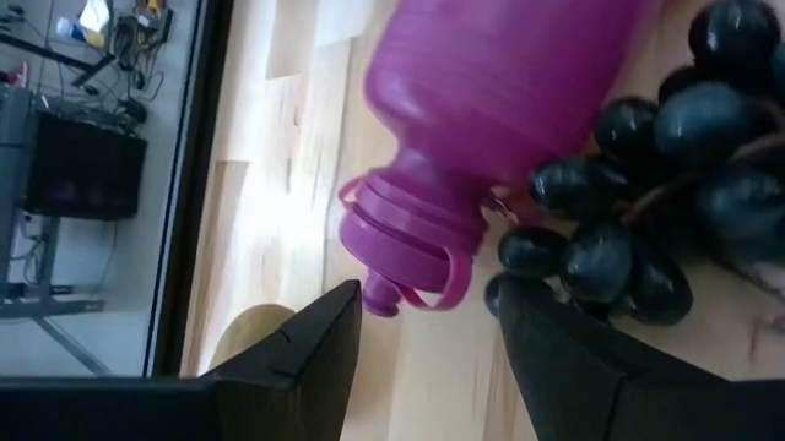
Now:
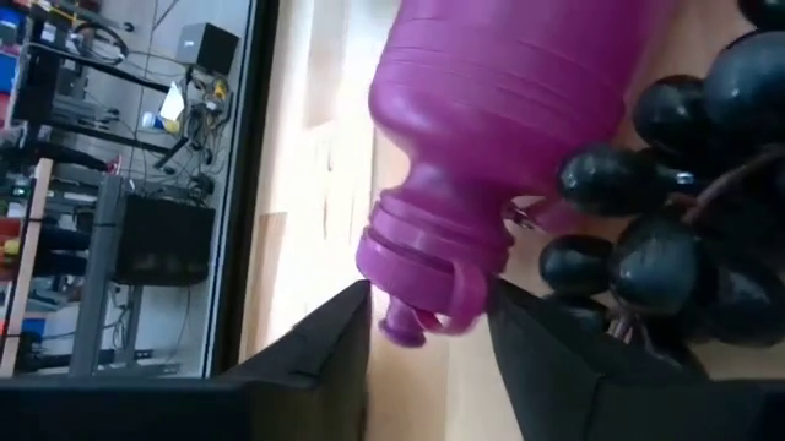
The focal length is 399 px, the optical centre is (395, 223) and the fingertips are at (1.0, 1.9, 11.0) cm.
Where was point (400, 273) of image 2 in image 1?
[384, 251]
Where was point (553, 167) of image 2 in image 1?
[529, 171]
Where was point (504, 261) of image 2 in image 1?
[478, 245]
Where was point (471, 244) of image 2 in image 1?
[451, 228]
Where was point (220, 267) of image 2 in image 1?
[172, 212]
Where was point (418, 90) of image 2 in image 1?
[417, 79]
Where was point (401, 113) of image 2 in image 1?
[397, 100]
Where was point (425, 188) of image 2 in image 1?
[412, 172]
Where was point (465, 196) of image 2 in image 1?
[448, 183]
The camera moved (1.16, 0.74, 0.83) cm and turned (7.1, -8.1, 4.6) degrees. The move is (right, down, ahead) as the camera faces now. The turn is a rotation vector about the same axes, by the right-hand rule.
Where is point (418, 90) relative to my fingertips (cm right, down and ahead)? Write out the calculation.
In image 1: (417, 79)
Lens distortion: small
Without the rotation = (417, 79) rotated by (-7.1, 8.1, -4.6) degrees = (463, 128)
Shift in x = 463 - 418 = 45 px
Pixels from centre = 463 - 395 = 68 px
Depth = (focal length * move right - pixels from centre * move ahead) / shift = (399 * 1.16 - 68 * 0.83) / 45 = (462.84 - 56.44) / 45 = 406.4 / 45 = 9.0 cm
Right of the camera = (x - centre x) * depth / focal length = (418 - 395) * 9.0 / 399 = 0.5 cm
Down from the camera = (y - centre y) * depth / focal length = (90 - 223) * 9.0 / 399 = -3.0 cm
Offset = (right, down, depth) - fingertips = (0.5, -3.0, 9.0) - (1.0, 1.9, 11.0) = (-0.5, -4.9, -2.0) cm
Is that point where the fingertips would close? no
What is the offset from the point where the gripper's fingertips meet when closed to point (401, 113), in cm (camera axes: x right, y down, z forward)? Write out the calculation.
In image 1: (397, 100)
Lens distortion: small
Without the rotation = (397, 100) rotated by (-7.1, 8.1, -4.6) degrees = (445, 150)
Shift in x = 445 - 401 = 44 px
Pixels from centre = 445 - 395 = 50 px
Depth = (focal length * move right - pixels from centre * move ahead) / shift = (399 * 1.16 - 50 * 0.83) / 44 = (462.84 - 41.5) / 44 = 421.34 / 44 = 9.6 cm
Right of the camera = (x - centre x) * depth / focal length = (401 - 395) * 9.6 / 399 = 0.1 cm
Down from the camera = (y - centre y) * depth / focal length = (113 - 223) * 9.6 / 399 = -2.6 cm
Offset = (right, down, depth) - fingertips = (0.1, -2.6, 9.6) - (1.0, 1.9, 11.0) = (-0.9, -4.5, -1.4) cm
Is that point where the fingertips would close? no
